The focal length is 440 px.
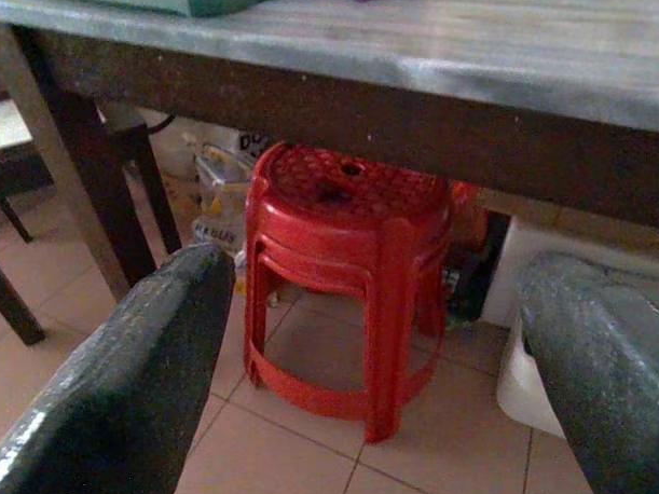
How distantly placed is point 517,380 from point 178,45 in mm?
721

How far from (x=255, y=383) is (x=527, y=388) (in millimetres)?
513

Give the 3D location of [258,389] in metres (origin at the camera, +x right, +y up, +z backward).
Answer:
(-0.144, -0.289, -0.890)

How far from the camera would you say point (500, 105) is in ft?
0.93

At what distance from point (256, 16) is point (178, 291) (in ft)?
1.07

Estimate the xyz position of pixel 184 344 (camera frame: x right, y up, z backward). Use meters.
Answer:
(-0.024, -0.016, -0.074)

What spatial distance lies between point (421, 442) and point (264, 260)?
0.46 meters

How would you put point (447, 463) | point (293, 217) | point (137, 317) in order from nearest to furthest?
point (137, 317) < point (293, 217) < point (447, 463)

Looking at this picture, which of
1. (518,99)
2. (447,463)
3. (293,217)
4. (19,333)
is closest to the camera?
(518,99)

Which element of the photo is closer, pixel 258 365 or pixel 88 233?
pixel 88 233

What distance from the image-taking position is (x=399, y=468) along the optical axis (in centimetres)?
77.8

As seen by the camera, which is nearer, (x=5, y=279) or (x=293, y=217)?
(x=293, y=217)

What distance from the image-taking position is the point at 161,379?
0.07m

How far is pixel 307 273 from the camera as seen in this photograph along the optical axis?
0.59 meters

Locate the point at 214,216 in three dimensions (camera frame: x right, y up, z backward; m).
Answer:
(-0.240, 0.064, -0.915)

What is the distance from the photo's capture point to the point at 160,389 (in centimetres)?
6.7

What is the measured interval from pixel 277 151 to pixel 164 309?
0.65 m

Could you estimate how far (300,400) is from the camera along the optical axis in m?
0.76

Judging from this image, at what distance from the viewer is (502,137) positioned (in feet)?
0.98

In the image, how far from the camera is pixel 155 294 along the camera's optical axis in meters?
0.07

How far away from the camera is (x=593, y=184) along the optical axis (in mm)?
290

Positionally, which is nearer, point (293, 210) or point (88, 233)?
point (293, 210)

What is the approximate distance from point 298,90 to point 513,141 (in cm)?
17.0
